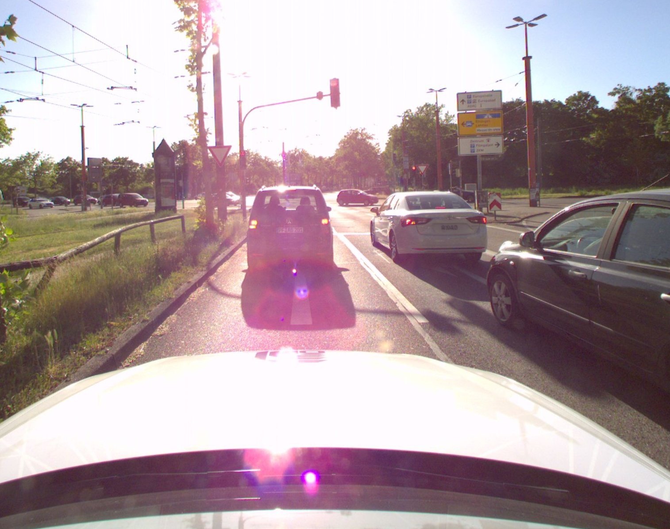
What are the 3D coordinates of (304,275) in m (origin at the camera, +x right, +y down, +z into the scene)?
(-0.59, 0.19, 7.82)

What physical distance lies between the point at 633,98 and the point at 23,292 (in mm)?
77515

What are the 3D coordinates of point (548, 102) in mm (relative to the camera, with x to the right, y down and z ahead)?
(31290, -23689, 64636)

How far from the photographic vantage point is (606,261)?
11.8 feet

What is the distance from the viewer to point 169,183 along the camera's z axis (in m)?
28.7

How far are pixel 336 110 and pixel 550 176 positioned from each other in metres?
62.2

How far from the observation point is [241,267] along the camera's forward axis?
28.1 feet

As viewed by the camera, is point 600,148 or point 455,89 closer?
point 455,89

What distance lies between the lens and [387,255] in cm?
1008

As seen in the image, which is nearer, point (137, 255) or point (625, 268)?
point (625, 268)

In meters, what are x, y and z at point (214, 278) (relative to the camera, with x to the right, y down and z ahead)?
(-2.15, 0.25, 7.51)

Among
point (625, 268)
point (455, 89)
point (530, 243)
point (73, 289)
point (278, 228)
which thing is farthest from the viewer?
point (455, 89)

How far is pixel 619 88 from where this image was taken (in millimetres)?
65249

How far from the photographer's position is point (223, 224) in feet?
42.0

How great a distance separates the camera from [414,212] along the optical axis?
28.5 feet

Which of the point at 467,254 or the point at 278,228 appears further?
the point at 467,254

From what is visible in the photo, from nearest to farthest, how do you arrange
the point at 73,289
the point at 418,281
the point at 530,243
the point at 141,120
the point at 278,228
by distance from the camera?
1. the point at 530,243
2. the point at 73,289
3. the point at 418,281
4. the point at 278,228
5. the point at 141,120

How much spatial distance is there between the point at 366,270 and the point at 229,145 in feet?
26.6

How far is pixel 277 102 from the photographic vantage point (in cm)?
1674

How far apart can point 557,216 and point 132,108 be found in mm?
23275

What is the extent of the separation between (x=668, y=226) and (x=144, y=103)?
22667mm

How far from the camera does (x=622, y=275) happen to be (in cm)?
341

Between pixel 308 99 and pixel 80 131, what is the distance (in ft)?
138
